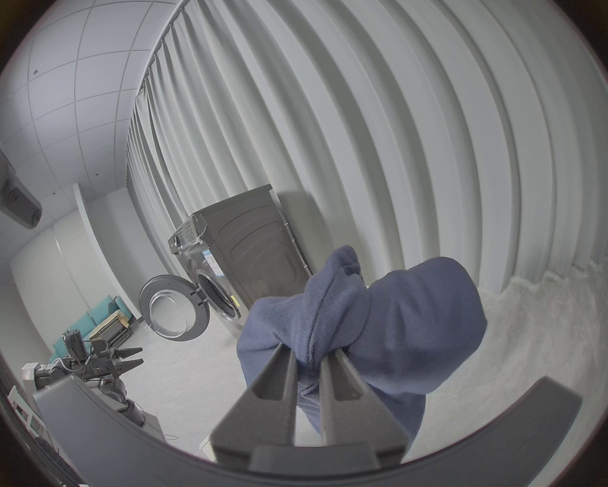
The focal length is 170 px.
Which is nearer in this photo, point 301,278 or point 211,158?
point 301,278

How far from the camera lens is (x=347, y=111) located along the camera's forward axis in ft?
1.83

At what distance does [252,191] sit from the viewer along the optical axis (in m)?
0.71

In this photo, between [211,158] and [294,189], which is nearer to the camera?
[294,189]

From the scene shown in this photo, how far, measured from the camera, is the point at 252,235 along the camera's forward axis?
0.68 m

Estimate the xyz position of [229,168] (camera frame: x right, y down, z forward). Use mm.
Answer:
(-501, -506, 1044)

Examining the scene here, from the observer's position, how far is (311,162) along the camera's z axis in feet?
2.42

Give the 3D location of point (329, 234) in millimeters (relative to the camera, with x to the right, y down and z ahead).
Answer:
(127, -45, 836)

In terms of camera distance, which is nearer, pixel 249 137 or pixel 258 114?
pixel 258 114

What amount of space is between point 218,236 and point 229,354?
92.8cm

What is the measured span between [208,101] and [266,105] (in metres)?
0.55

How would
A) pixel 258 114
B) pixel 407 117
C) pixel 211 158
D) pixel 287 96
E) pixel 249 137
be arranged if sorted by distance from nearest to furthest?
pixel 407 117
pixel 287 96
pixel 258 114
pixel 249 137
pixel 211 158

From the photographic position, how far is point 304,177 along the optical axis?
30.71 inches

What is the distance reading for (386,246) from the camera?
742mm

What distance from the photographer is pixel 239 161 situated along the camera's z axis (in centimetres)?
95.7

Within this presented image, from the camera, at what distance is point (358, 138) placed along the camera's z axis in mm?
597

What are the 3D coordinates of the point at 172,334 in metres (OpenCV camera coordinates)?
(-0.828, 0.574, 0.827)

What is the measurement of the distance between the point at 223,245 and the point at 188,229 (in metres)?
0.15

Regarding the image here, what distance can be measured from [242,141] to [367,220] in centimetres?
84.1

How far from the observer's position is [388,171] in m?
0.62

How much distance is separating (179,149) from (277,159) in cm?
102.7

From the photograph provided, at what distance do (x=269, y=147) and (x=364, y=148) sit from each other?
1.585 ft

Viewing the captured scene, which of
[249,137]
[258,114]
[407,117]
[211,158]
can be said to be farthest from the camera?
[211,158]
